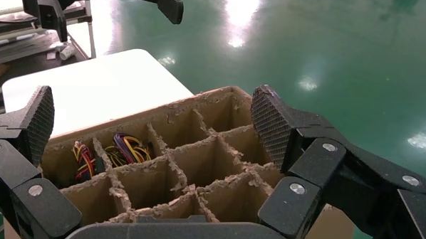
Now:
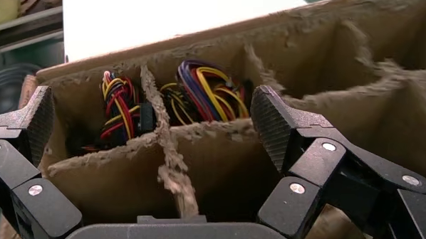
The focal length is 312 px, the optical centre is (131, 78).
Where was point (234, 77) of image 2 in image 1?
[142, 141]
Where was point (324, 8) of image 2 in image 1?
[184, 103]
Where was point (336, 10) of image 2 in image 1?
[190, 103]
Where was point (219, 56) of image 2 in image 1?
[134, 130]
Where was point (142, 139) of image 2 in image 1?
[99, 175]
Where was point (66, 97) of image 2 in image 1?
[47, 159]
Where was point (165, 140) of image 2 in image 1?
[111, 174]
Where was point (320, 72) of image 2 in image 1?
[187, 136]
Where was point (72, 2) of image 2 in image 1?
[10, 89]
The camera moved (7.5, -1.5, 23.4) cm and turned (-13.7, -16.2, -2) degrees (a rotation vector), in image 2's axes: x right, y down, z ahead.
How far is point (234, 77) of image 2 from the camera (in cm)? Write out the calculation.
Same point in image 1: (142, 141)
Lens distortion: small
Corrected for the turn = (142, 141) rotated by (13.7, 16.2, 2) degrees = (232, 68)
Shift in y = 68 - 77 = -9 px, too small to triangulate
Depth ~ 30.9 cm
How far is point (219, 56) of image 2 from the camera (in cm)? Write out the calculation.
Same point in image 1: (134, 130)
Lens distortion: small
Corrected for the turn = (134, 130) rotated by (13.7, 16.2, 2) degrees = (224, 57)
Shift in x = 224 - 219 = 5 px, too small to triangulate
Depth ~ 29.7 cm
